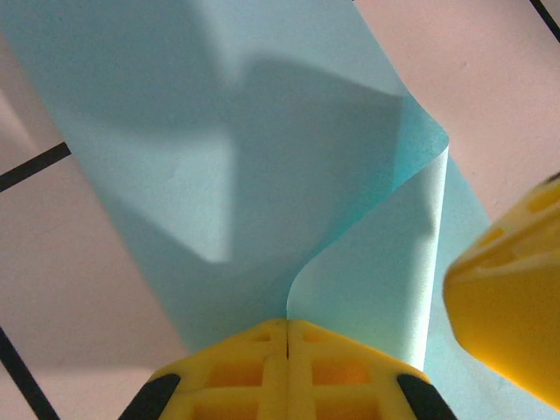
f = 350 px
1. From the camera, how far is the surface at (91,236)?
0.091 m
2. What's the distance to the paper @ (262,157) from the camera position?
0.101 m
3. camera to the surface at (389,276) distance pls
0.101 m
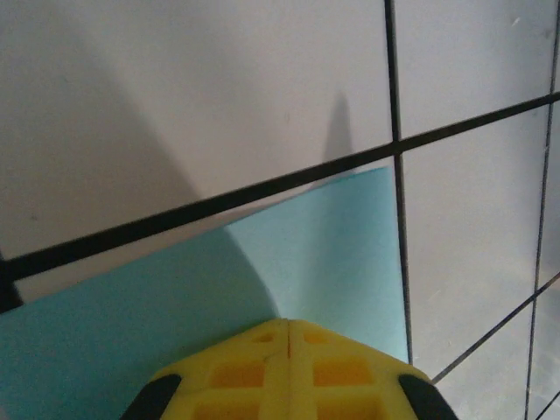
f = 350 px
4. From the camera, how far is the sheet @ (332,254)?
0.098 m
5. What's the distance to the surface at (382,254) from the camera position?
0.109 m
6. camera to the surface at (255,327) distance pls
0.085 m
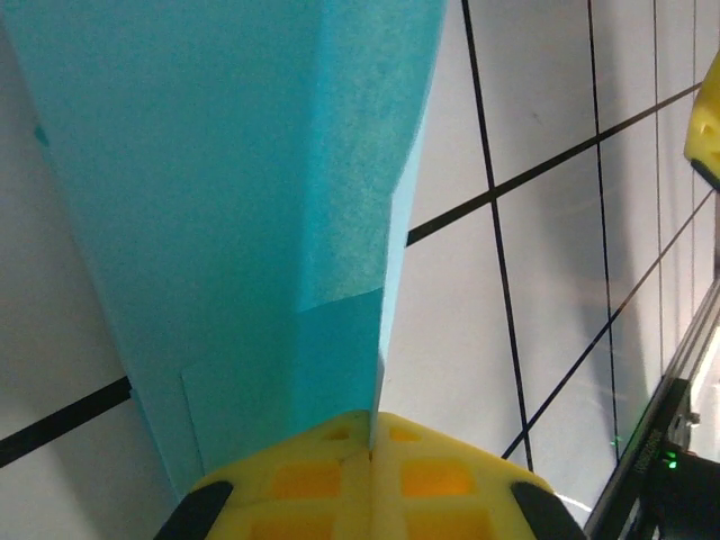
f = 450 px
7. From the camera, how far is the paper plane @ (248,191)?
0.090 m
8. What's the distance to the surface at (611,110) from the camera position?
0.224 m
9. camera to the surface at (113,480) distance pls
0.077 m
